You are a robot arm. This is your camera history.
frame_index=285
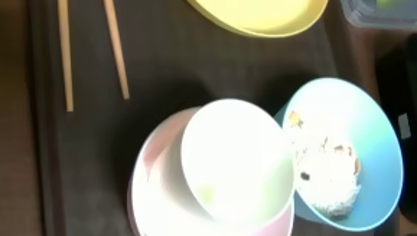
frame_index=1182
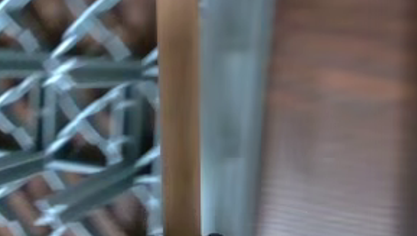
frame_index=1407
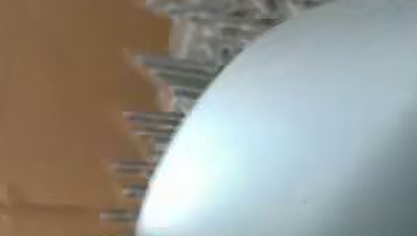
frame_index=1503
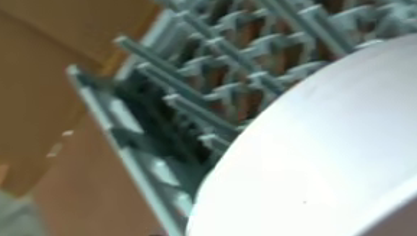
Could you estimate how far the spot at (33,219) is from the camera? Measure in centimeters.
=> About 65.7 centimeters.
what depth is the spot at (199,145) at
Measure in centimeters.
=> Depth: 43.2 centimeters.
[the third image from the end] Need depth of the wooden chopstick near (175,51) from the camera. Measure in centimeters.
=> Looks like 8.0 centimeters.
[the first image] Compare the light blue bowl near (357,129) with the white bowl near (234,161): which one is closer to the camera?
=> It looks like the white bowl is nearer.
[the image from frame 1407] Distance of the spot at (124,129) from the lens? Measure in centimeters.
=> It's about 57.4 centimeters away.
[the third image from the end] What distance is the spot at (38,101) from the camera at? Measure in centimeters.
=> About 25.0 centimeters.
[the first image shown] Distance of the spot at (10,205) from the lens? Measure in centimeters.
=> I'd say 29.4 centimeters.
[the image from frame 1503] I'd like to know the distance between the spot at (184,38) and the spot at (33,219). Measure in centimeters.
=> Around 36.2 centimeters.
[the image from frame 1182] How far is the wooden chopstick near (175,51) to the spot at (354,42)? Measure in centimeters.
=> The distance is about 16.9 centimeters.
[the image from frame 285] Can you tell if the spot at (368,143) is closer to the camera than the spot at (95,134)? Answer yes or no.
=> No.
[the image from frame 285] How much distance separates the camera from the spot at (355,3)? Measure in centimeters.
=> That's 49.5 centimeters.
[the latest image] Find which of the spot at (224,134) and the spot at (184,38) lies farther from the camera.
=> I'd go with the spot at (184,38).
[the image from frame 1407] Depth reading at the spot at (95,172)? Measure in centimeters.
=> Close to 57.9 centimeters.
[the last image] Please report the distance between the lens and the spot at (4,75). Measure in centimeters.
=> I'd estimate 51.6 centimeters.
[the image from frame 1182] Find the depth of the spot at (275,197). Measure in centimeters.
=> Its depth is about 24.4 centimeters.
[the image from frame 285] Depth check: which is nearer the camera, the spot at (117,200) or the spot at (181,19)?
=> The spot at (117,200) is nearer the lens.
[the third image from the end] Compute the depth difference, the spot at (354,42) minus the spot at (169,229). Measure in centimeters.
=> I'd say 14.4 centimeters.
